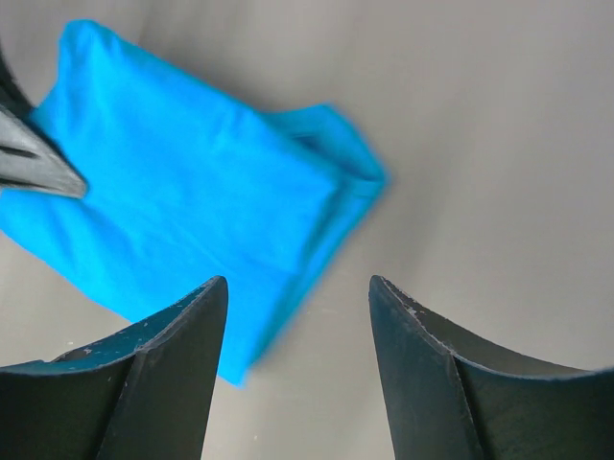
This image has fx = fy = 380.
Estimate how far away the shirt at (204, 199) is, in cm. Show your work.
Physical size ≈ 22.0 cm
Edge pixels: (43, 102), (322, 270)
Apparent size = √((322 - 43)² + (270 - 102)²) = 326 px
Distance from the camera = focal length · physical size / apparent size = 380 · 22.0 / 326 = 25.6 cm
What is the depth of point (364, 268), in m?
0.273
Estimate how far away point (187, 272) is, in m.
0.271
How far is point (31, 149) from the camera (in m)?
0.238
